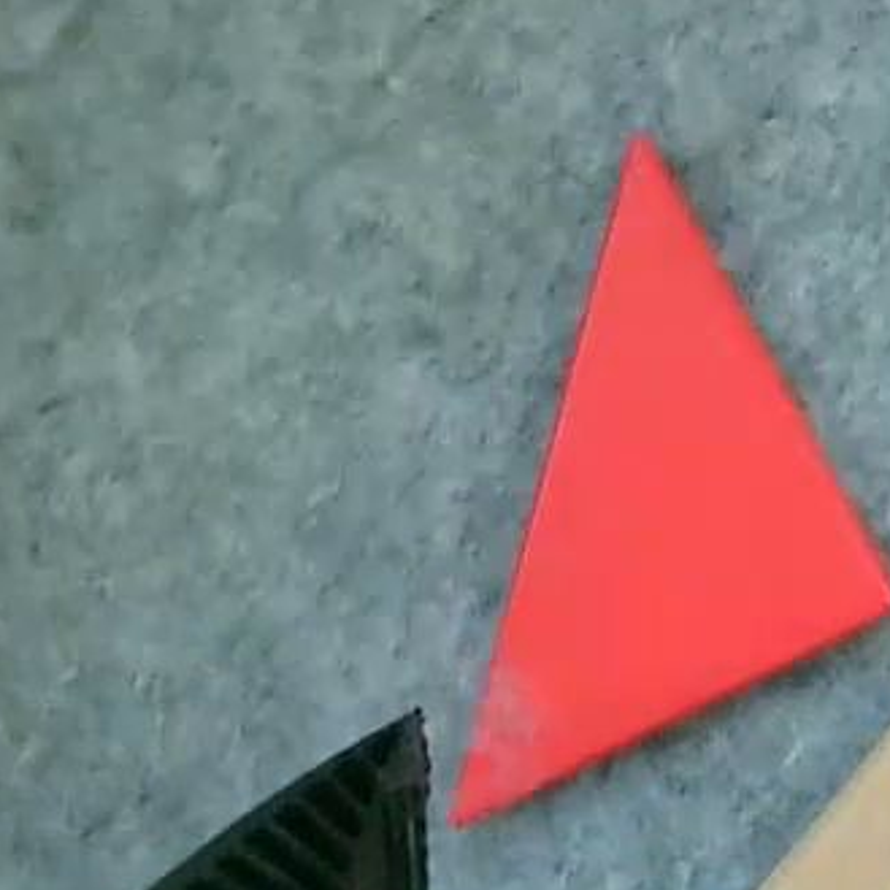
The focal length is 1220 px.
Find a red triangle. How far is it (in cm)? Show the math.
Pixel: (696, 553)
Opposite edges: (542, 479), (887, 572)
Apparent size = sqrt((887 - 542)^2 + (572 - 479)^2) = 357 px
True size ≈ 4.5 cm
Depth = focal length * true size / apparent size = 1220 * 4.5 / 357 = 15.4 cm
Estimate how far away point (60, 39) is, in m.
0.188
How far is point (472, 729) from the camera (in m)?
0.177
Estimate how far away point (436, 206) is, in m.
0.172
